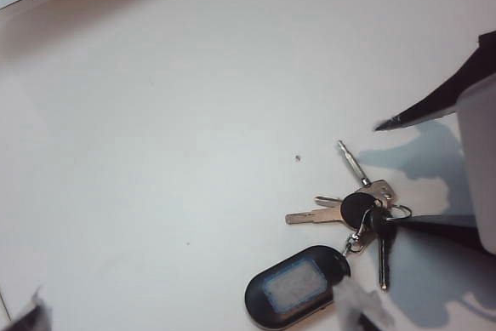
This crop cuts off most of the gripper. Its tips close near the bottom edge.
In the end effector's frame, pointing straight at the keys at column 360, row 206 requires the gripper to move down.
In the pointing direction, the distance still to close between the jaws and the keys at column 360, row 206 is 15.8 cm.
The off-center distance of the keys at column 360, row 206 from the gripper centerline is 9.8 cm right.
